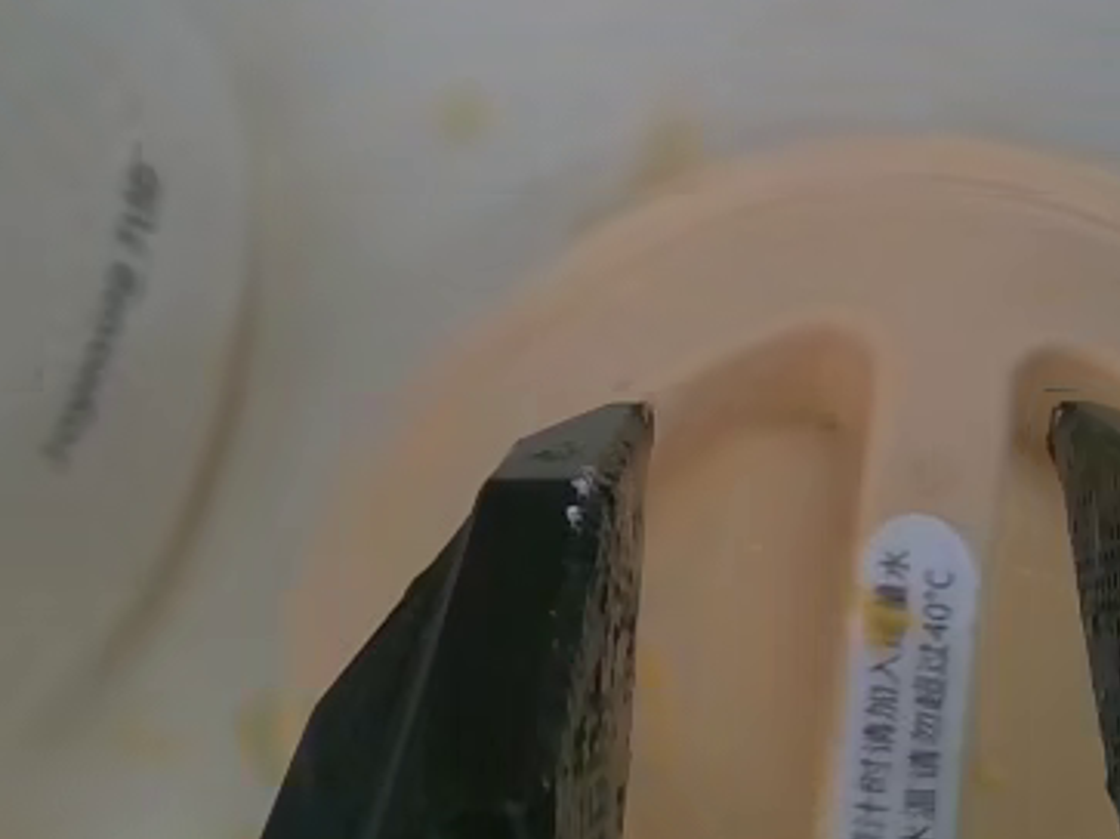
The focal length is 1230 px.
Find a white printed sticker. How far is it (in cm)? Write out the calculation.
Location: (896, 818)
Endpoints: (845, 712), (962, 723)
Span in the image = sqrt((962 - 845)^2 + (723 - 712)^2) = 118 px
Actual span ≈ 1.1 cm
Distance = focal length * actual span / span in the image = 1230 * 1.1 / 118 = 11.5 cm
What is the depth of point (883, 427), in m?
0.131
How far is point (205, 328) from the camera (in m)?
0.156
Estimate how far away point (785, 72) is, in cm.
17.3
